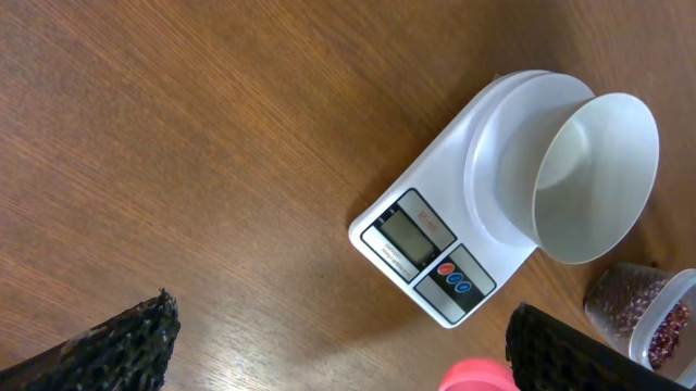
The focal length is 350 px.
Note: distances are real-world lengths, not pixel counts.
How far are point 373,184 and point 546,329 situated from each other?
19.8cm

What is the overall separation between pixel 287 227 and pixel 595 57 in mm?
321

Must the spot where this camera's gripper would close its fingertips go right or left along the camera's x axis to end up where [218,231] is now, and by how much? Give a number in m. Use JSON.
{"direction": "left", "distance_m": 0.088}

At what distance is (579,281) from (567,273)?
2.8cm

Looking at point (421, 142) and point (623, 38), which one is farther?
point (623, 38)

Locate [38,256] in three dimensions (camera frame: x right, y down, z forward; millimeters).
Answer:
(-184, 36, 207)

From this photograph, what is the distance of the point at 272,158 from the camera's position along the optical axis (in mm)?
241

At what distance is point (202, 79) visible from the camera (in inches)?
8.42

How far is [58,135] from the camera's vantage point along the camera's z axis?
195 mm

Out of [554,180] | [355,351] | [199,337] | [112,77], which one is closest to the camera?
[112,77]

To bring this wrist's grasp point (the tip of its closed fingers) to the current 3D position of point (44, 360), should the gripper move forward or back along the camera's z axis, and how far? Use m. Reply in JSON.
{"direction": "back", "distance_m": 0.033}

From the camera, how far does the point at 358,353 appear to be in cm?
31.3

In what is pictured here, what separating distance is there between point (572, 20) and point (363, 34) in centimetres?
19.9

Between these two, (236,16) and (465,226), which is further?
(465,226)

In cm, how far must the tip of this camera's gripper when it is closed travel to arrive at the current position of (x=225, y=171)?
16.7

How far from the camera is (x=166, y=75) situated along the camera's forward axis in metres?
0.207

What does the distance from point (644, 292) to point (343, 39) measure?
0.390m

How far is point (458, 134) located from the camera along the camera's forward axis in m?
0.263

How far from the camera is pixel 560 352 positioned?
7.6cm

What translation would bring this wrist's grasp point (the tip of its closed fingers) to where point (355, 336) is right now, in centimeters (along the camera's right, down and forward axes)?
(0.7, 8.8, 21.1)

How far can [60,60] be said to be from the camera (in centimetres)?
18.7

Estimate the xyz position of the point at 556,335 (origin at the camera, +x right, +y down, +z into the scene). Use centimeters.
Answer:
(4.7, 3.1, 7.8)

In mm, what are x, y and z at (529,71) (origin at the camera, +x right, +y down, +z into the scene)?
(143, -99, 278)

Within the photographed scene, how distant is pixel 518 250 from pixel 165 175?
0.956ft

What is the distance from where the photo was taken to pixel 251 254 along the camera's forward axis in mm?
254

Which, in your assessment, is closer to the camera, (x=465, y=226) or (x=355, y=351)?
(x=465, y=226)

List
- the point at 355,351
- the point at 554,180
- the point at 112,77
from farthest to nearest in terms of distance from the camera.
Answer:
the point at 355,351 → the point at 554,180 → the point at 112,77
